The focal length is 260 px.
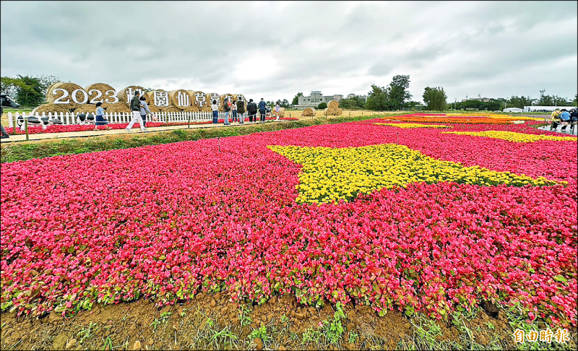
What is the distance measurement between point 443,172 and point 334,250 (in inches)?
184

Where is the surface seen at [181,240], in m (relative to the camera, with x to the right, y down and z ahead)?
(-1.51, 0.92, 3.64)

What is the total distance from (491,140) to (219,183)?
12567 millimetres

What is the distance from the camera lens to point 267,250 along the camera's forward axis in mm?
3438

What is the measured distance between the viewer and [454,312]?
264 cm

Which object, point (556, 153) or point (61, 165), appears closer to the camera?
point (61, 165)

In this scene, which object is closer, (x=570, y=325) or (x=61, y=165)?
(x=570, y=325)

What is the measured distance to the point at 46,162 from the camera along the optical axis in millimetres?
6637

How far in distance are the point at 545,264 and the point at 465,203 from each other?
1.58m

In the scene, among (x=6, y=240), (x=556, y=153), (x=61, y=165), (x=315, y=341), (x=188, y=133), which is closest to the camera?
(x=315, y=341)

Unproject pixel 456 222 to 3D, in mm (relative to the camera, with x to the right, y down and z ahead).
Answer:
(2599, 732, 3994)

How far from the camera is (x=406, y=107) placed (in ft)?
237

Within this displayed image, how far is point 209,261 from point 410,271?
2.46 m

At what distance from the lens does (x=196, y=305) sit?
9.13 ft

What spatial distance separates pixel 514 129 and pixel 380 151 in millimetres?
13253

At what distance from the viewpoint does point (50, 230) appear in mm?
3758

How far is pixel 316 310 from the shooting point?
2.72 m

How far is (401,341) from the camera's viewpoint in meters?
2.37

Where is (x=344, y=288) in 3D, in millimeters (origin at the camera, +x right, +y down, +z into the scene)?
(635, 1281, 2926)

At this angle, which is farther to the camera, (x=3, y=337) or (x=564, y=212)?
(x=564, y=212)

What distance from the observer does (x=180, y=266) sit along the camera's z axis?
3.22 m

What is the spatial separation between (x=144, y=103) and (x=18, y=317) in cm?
1161

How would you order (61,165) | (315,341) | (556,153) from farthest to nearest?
(556,153) > (61,165) > (315,341)
